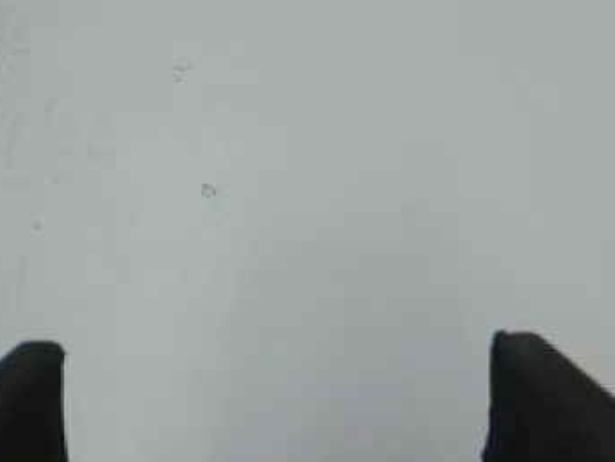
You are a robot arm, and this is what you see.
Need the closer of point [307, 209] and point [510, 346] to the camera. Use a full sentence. Between point [510, 346] and point [307, 209], the nearer to the camera turns out to be point [510, 346].
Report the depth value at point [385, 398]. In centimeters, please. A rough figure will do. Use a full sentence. Seen from the camera, point [385, 398] lies at a depth of 36 centimeters.
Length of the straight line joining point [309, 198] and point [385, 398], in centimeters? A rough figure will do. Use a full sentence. distance from point [309, 198] to point [385, 398] is roughly 11 centimeters
